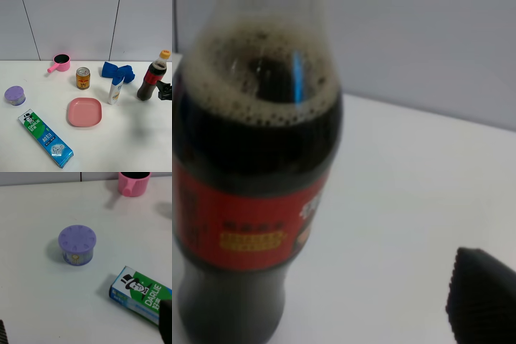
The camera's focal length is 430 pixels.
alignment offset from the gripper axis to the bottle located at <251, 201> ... 0.7 inches left / 0.5 inches up
